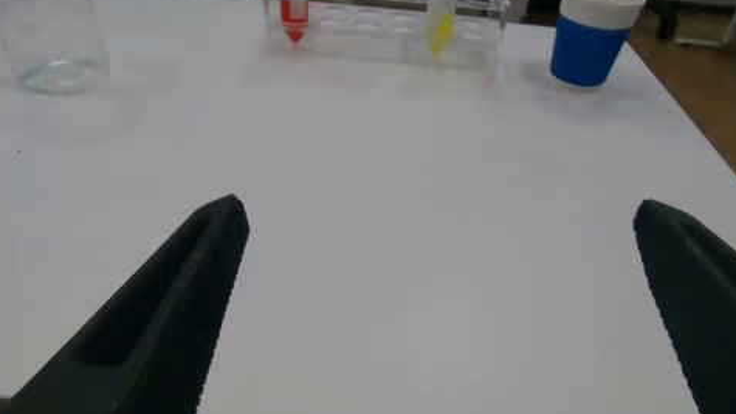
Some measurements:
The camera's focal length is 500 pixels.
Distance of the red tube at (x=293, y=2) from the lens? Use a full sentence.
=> The estimated depth of the red tube at (x=293, y=2) from the camera is 500 mm.
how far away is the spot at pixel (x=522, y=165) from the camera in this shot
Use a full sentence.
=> The camera sees the spot at pixel (x=522, y=165) at a depth of 401 mm.
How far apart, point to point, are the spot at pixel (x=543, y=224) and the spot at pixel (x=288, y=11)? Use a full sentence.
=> In the real scene, the spot at pixel (x=543, y=224) and the spot at pixel (x=288, y=11) are separated by 326 mm, point to point.
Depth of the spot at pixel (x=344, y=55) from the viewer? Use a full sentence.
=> The spot at pixel (x=344, y=55) has a depth from the camera of 540 mm.
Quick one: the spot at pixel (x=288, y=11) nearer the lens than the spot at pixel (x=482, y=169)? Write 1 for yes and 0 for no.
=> 0
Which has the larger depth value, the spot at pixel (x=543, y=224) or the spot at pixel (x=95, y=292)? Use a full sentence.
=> Of the pair the spot at pixel (x=543, y=224) and the spot at pixel (x=95, y=292), the one farther out is the spot at pixel (x=543, y=224).
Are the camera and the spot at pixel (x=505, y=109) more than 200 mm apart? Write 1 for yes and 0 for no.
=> 1
